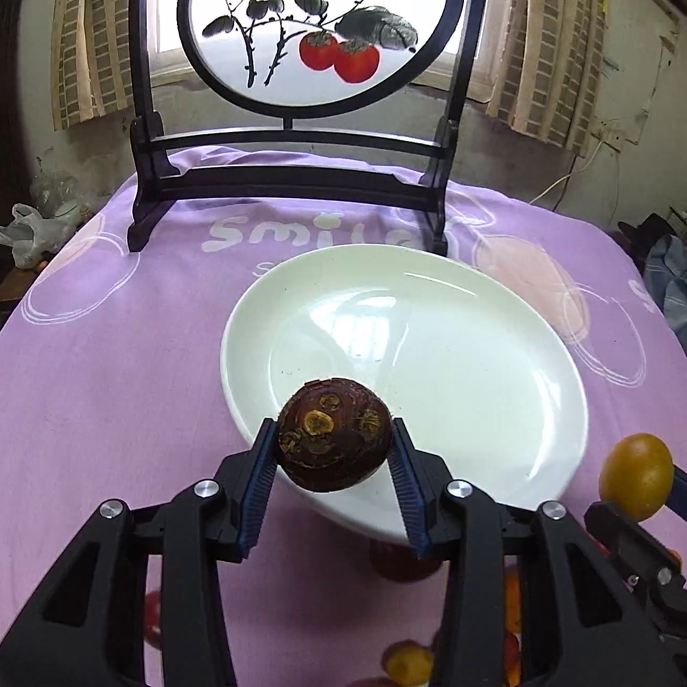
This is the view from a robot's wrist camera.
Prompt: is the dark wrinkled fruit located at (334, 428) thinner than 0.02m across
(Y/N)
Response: N

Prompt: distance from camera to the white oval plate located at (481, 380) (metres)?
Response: Roughly 0.23m from the viewpoint.

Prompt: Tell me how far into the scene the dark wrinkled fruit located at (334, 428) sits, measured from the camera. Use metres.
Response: Roughly 0.11m.

